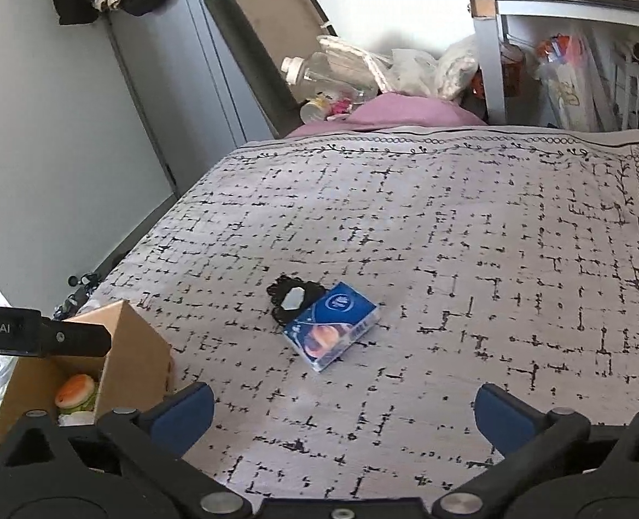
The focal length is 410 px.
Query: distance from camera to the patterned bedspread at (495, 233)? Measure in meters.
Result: 0.394 m
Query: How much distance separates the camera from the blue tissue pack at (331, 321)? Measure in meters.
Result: 0.336 m
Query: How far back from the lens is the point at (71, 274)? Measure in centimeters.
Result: 135.8 cm
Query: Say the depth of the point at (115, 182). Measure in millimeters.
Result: 1521 mm
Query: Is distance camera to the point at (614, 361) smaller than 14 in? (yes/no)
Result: yes
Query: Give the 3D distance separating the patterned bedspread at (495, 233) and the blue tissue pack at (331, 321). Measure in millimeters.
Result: 198 mm
